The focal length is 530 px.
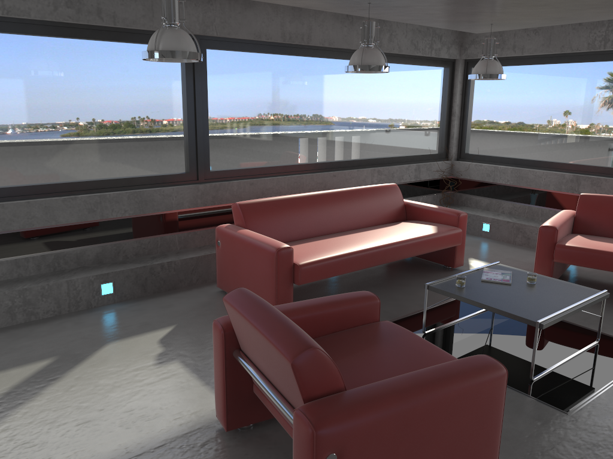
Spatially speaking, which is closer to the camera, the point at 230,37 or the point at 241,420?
the point at 241,420

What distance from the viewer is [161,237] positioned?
212 inches

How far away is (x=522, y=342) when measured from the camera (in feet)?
13.7

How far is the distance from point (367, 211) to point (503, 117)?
3036 millimetres

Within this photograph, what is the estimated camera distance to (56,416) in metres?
3.13

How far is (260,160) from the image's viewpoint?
20.1 feet

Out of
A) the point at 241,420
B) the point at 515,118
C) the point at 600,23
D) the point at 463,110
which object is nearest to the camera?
the point at 241,420

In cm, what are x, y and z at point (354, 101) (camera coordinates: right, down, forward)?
(62, -165, 687)

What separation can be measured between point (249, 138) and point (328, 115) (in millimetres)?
1195

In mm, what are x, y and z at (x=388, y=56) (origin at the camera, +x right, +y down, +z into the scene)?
(1087, -2289, 7013)

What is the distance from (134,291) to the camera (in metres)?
4.99

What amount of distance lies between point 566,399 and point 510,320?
4.18ft

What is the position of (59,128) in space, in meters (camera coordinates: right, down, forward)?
(-2.21, -0.90, 4.75)

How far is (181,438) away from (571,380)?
2596 millimetres

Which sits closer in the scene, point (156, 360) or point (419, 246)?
point (156, 360)

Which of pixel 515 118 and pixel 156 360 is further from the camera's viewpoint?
pixel 515 118

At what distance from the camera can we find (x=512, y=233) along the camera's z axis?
7.08m

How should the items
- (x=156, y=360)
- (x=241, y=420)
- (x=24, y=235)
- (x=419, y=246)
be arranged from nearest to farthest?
(x=241, y=420), (x=156, y=360), (x=24, y=235), (x=419, y=246)

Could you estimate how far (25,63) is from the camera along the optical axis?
449cm

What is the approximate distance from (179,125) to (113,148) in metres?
0.72

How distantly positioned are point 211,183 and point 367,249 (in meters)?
1.90

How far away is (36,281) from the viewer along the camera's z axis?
4532mm

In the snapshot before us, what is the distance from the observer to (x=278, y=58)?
602 cm
